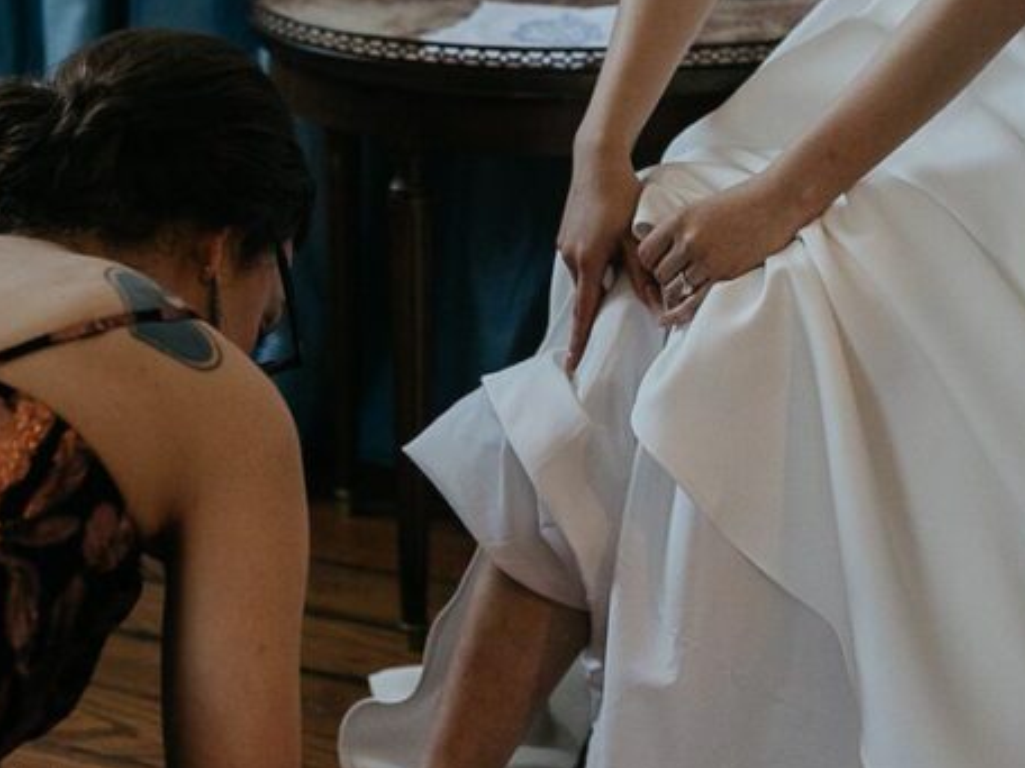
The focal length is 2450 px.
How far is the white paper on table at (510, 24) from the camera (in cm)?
238.5
